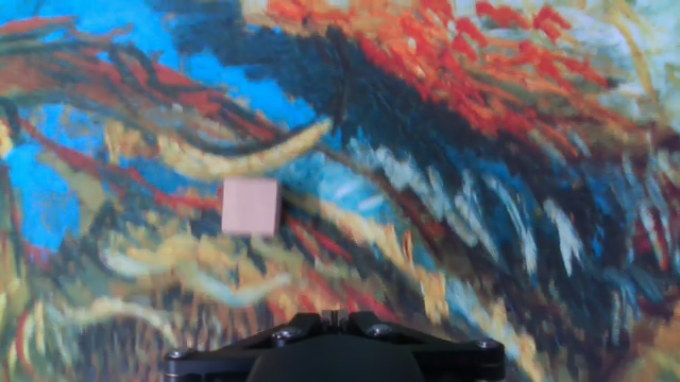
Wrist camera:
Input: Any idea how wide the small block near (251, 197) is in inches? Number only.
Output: 1.2
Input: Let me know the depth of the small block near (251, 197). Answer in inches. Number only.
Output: 10.5
